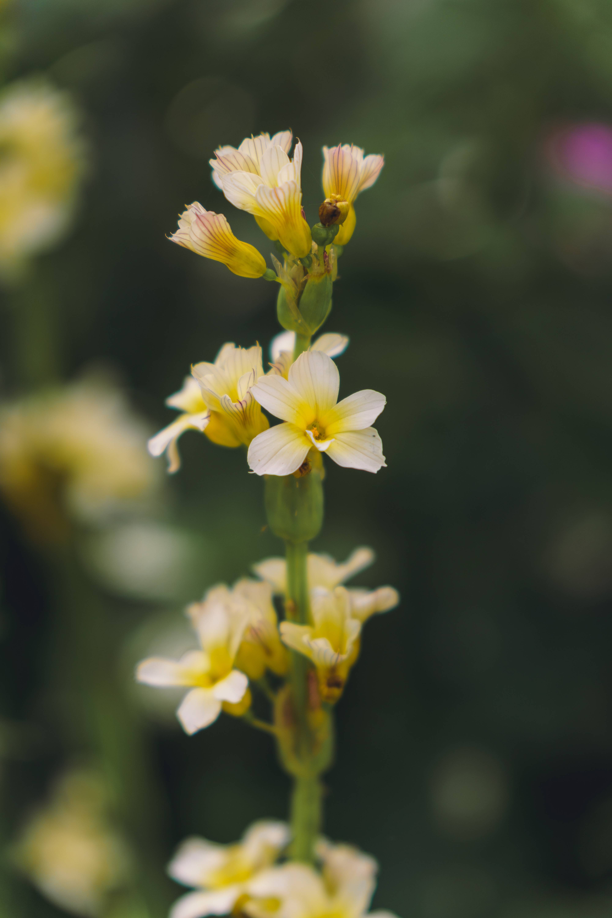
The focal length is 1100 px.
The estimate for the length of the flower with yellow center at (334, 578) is 2.6 cm.
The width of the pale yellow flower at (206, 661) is 2.4 cm.
